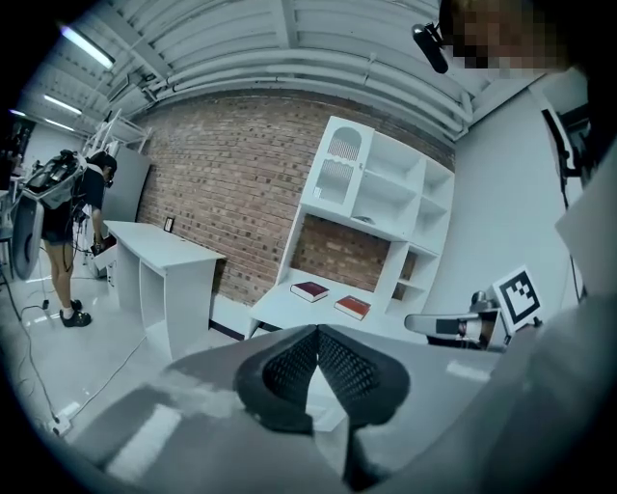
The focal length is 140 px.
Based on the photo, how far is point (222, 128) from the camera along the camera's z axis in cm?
108.5

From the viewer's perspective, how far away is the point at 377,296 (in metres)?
0.988

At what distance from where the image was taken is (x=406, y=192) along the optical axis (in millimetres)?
819

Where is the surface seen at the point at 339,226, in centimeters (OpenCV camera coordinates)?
(21.6, -18.9, 110.4)

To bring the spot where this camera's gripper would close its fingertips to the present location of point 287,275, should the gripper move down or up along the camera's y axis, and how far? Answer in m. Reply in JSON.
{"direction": "down", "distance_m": 0.132}

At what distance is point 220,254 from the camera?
1143mm

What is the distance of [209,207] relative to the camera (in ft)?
3.728

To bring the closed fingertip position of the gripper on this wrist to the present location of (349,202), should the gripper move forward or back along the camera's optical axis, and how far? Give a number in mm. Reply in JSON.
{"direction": "forward", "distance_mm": 670}

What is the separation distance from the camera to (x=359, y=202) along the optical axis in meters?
1.013

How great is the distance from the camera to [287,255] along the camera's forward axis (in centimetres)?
88.8

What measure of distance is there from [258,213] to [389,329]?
1.201 metres

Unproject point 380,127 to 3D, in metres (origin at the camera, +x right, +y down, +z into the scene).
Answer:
(0.628, -1.130, 1.031)

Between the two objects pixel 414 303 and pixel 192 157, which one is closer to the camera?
pixel 414 303

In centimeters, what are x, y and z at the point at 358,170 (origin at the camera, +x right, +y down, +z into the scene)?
(26.9, -46.9, 76.5)

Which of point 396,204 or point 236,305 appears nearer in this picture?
point 396,204

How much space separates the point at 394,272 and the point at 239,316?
1.305 metres

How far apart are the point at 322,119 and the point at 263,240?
121.8 centimetres

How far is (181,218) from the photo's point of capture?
45.34 inches

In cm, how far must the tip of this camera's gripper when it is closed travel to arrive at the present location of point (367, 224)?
78.4

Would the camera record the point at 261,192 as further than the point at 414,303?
Yes

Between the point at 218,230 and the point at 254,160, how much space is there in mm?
685

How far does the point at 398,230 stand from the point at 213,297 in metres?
1.631

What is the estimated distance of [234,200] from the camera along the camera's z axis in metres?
1.125

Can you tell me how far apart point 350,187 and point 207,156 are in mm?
1405

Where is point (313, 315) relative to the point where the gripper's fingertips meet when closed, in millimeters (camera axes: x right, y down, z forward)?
(1, 241, 523)
